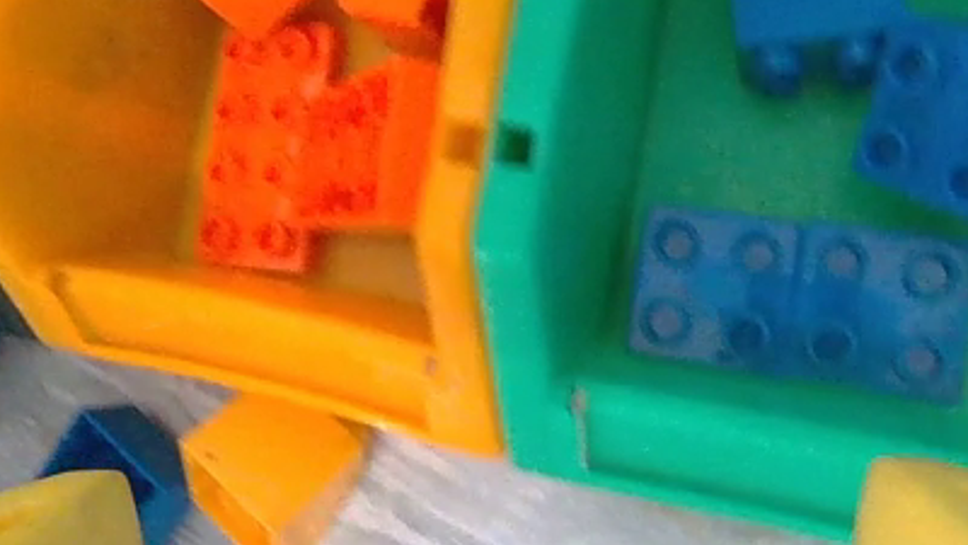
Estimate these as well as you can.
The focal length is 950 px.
To grab the green bin near 751,456, do I steer left or right?
Answer: right
Is the green bin near 751,456 beyond where the jaws end up after a 30 mm advance along their pointing direction?
Answer: yep
